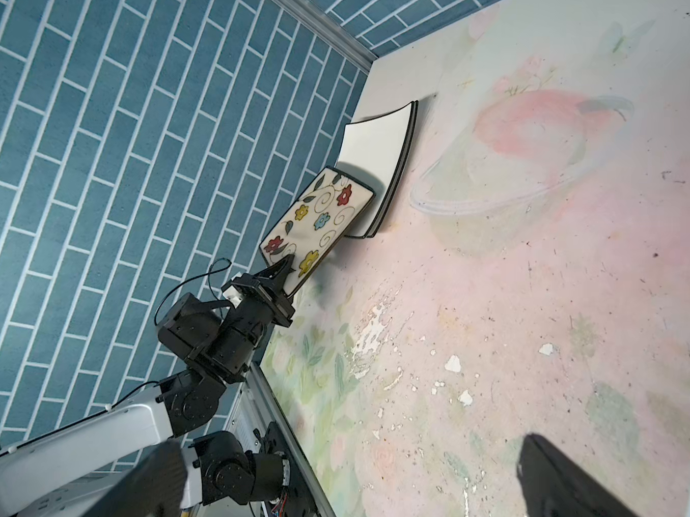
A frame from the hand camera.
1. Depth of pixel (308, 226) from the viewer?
~59.2 centimetres.
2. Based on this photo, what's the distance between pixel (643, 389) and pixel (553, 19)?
~38.8 centimetres.
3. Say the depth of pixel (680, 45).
~29.5 centimetres.
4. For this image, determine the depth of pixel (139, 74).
~62.3 centimetres.
